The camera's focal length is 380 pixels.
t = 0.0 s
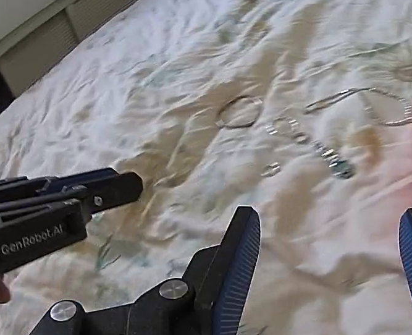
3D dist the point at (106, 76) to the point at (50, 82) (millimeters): 272
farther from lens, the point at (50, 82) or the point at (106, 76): point at (50, 82)
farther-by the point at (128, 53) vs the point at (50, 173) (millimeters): 321
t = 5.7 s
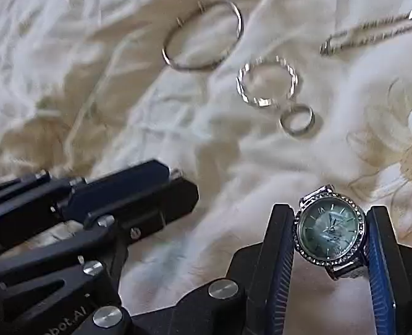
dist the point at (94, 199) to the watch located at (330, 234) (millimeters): 111
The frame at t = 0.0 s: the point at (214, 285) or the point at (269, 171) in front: point at (214, 285)
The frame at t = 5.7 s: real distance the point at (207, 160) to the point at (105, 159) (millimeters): 92
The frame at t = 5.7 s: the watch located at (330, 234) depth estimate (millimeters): 116
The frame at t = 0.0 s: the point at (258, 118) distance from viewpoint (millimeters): 556
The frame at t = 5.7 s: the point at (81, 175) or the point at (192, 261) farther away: point at (81, 175)
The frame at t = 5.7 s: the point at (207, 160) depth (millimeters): 232
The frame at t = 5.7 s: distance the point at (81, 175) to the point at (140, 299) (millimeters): 113
